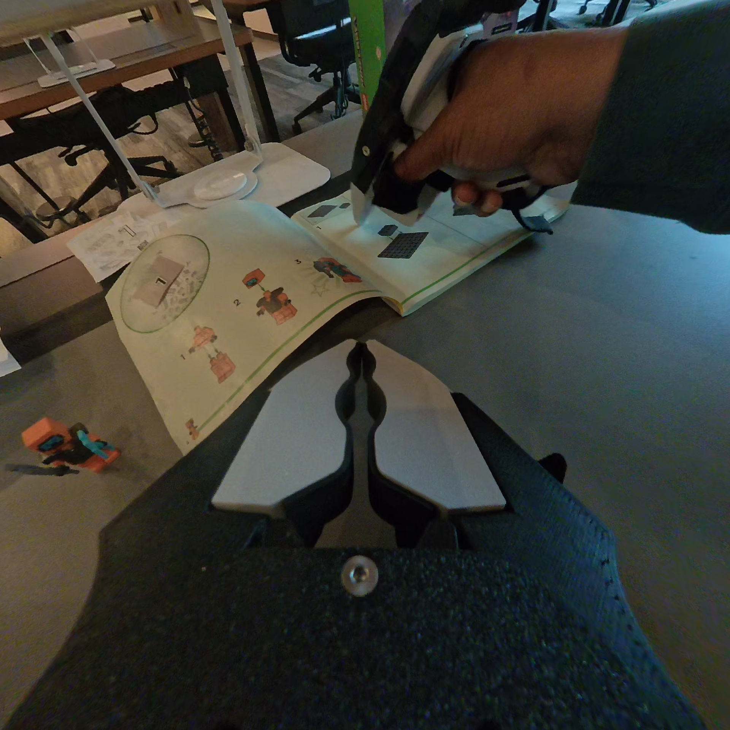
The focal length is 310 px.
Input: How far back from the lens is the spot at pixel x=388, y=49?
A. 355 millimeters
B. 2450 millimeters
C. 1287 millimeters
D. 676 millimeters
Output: A.
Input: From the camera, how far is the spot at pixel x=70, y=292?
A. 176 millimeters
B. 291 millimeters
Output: B.
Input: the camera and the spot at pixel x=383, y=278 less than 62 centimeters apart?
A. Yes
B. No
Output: A.
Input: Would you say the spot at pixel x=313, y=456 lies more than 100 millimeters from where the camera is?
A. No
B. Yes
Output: A.
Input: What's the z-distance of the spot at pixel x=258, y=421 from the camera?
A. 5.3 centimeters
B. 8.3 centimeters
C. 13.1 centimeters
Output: B.
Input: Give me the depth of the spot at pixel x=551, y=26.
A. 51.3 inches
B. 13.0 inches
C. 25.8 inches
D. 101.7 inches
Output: D.
